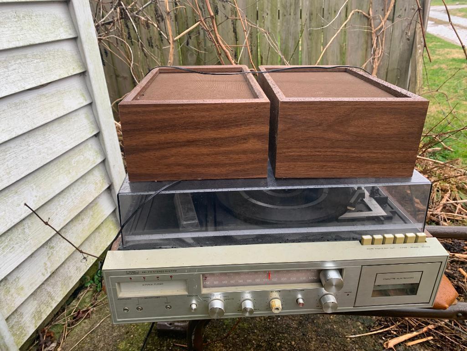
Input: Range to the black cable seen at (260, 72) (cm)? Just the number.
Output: 87.9
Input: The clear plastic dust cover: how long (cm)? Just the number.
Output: 47.1
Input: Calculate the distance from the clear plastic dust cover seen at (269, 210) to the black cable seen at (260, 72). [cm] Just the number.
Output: 27.3
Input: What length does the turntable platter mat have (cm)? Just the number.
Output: 19.8
